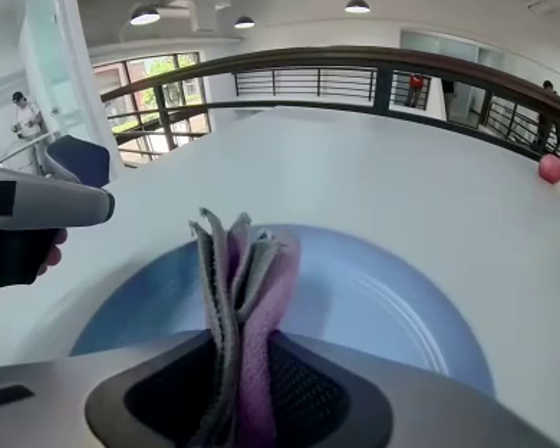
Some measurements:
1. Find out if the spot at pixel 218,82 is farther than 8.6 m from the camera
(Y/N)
N
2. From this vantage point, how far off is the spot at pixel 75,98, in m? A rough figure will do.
Close to 1.21 m.
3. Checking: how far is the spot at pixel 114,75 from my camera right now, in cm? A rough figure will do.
371 cm or so.
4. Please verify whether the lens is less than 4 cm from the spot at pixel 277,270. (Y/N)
N
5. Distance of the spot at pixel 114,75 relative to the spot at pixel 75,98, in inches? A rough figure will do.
Looks like 165 in.
